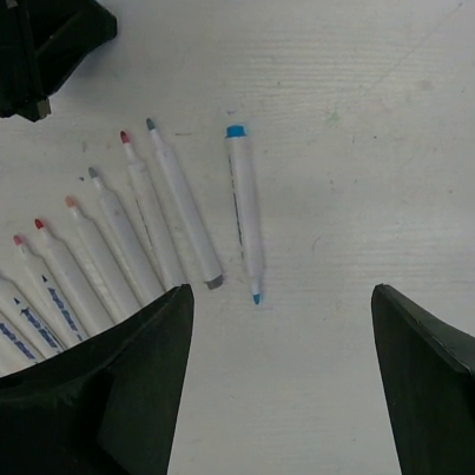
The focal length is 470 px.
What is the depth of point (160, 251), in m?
0.296
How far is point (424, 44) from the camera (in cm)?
27.6
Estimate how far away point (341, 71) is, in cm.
28.0
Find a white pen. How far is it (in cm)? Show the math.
Position in the image: (187, 211)
Edges: (151, 119), (218, 287)
Apparent span = sqrt((218 - 151)**2 + (287 - 119)**2) = 181 px
Real span ~ 11.4 cm
Distance from the camera = focal length * real span / apparent span = 470 * 11.4 / 181 = 29.6 cm
